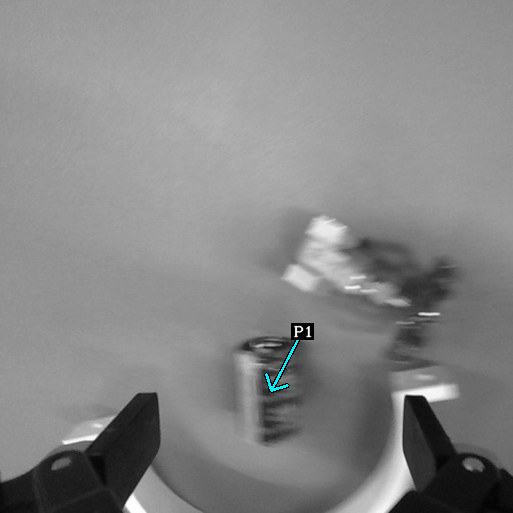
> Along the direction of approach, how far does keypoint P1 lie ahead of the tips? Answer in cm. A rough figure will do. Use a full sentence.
The fingertips would draw even with keypoint P1 after a forward move of 4 centimetres.
